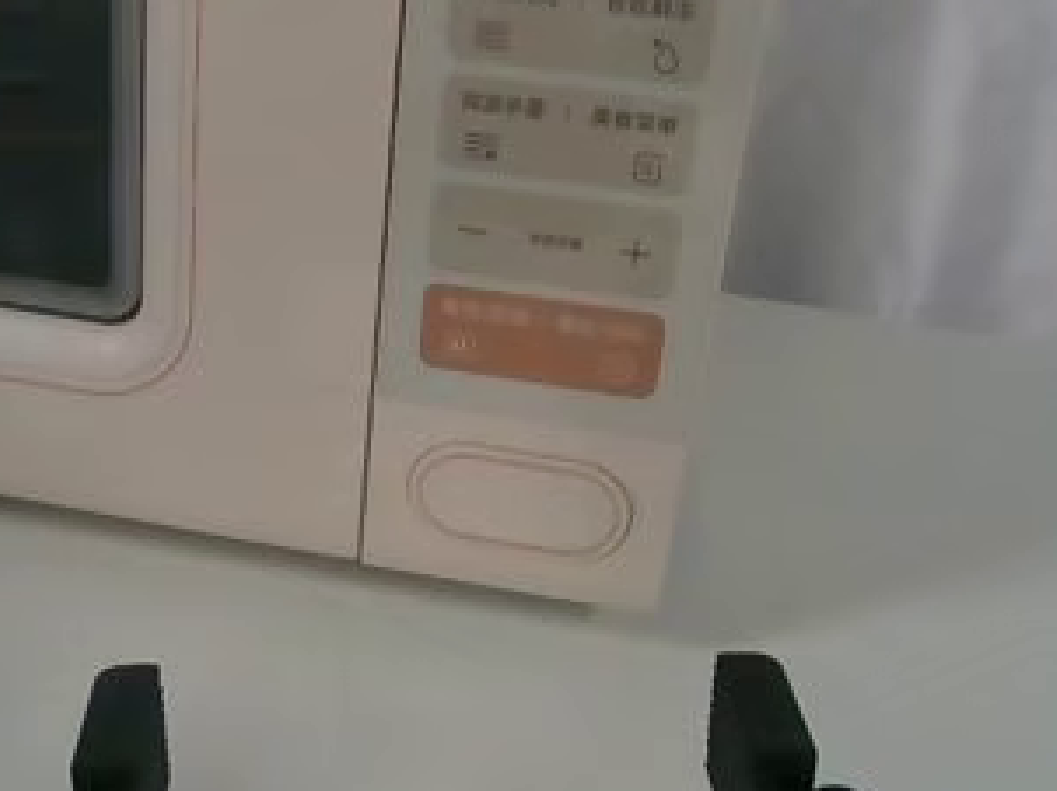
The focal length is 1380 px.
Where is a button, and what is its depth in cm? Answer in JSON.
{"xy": [558, 505], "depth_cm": 35.6}
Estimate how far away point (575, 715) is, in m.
0.347
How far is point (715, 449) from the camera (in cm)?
46.9
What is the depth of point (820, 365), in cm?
53.3
